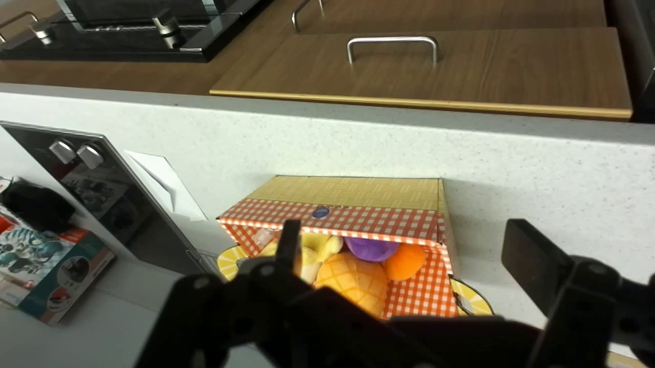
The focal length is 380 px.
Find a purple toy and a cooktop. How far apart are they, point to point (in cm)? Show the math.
Purple toy: at (371, 249), depth ≈ 41.2 cm
Cooktop: at (112, 189), depth ≈ 77.3 cm
Gap across the image ≈ 49.6 cm
Depth gap = 77.3 − 41.2 = 36.1 cm
Distance = √(gap across the image² + depth gap²) = √(49.6² + 36.1²) = 61.3 cm
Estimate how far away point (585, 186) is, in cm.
33.1
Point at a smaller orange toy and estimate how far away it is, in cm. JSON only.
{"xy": [405, 262], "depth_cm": 44.5}
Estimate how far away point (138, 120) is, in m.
0.541
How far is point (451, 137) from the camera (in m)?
0.349
